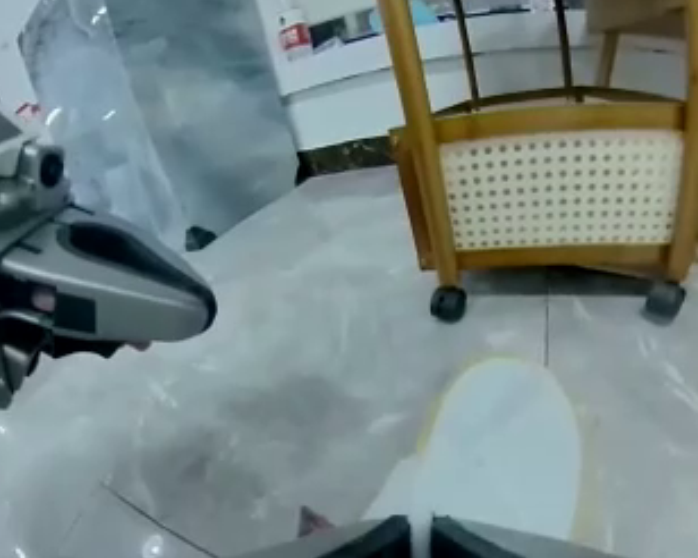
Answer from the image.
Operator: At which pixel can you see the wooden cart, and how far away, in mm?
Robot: (565, 191), 270 millimeters
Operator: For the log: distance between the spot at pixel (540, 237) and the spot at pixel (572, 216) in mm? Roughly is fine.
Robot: approx. 36 millimeters
